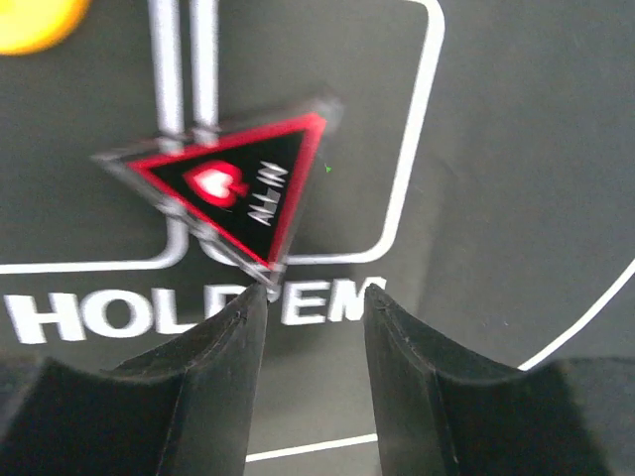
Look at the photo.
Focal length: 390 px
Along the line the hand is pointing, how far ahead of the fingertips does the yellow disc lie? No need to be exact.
18 mm.
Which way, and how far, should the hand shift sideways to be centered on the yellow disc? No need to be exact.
67 mm left.
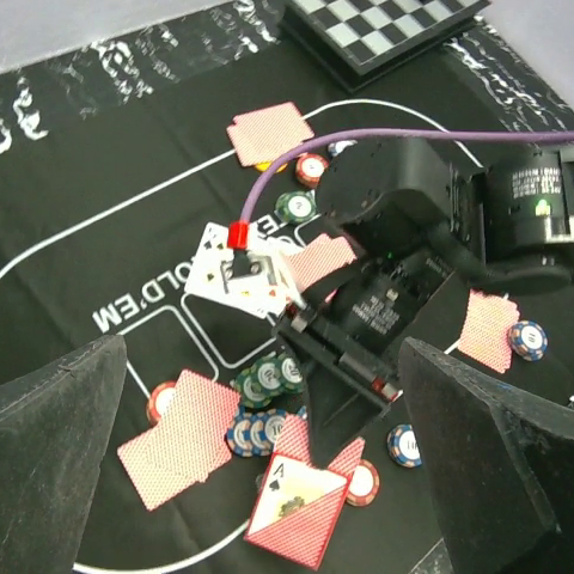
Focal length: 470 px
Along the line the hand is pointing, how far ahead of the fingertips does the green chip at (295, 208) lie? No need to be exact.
342 mm.
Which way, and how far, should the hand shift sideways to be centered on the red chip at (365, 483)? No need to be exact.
96 mm right.
